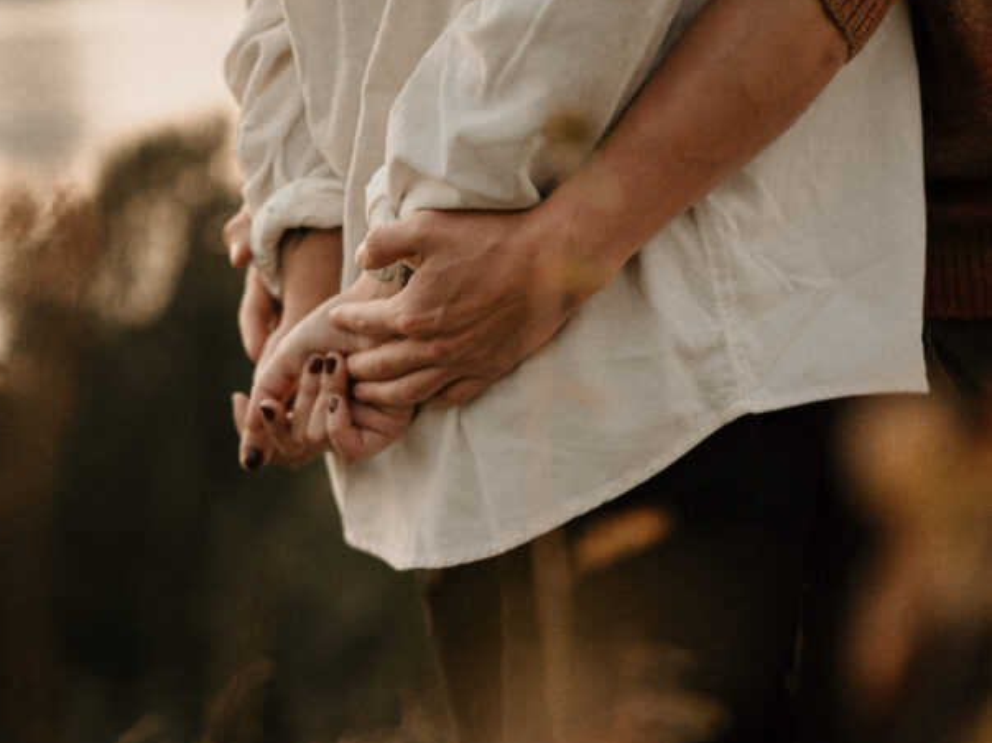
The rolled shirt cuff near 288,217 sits 1.5m from the camera.
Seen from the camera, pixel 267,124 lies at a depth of 1.6m.
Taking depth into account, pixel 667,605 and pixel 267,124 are 0.5m apart.
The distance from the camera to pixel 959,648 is 1.5m.
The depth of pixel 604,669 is 1.4m.
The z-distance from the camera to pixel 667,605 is 1.4m.
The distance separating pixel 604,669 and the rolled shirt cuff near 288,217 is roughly 0.4m.
